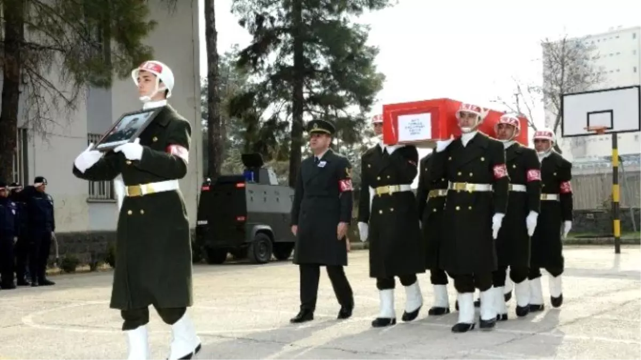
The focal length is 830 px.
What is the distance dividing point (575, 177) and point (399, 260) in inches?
1209

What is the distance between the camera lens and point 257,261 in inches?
794

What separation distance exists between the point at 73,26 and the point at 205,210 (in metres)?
5.44

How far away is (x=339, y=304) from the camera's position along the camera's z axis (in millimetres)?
8938

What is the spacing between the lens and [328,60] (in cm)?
2872

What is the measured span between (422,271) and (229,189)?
41.7 feet

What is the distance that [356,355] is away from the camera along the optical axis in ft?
20.1

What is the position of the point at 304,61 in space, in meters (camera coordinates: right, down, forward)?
(-0.54, -4.10, 28.67)

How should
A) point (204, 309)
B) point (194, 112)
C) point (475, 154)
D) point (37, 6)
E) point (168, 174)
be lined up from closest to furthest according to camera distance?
point (168, 174) → point (475, 154) → point (204, 309) → point (37, 6) → point (194, 112)

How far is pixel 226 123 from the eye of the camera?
102ft

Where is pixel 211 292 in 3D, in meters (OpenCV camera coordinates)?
(-1.56, 1.61, 11.88)

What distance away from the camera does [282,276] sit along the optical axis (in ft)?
49.6

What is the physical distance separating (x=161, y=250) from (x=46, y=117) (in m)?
16.2

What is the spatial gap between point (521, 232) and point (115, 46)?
12.4 m

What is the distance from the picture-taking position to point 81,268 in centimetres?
2025

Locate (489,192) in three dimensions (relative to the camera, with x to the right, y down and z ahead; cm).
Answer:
(152, 11, 744)

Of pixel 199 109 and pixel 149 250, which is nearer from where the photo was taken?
pixel 149 250

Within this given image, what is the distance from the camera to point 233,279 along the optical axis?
1457 centimetres

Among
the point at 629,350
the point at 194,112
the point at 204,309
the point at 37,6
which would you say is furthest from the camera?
the point at 194,112

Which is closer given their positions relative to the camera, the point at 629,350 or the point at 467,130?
the point at 629,350

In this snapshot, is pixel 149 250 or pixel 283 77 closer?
pixel 149 250

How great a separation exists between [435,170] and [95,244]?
1552 centimetres

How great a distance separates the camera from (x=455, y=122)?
326 inches
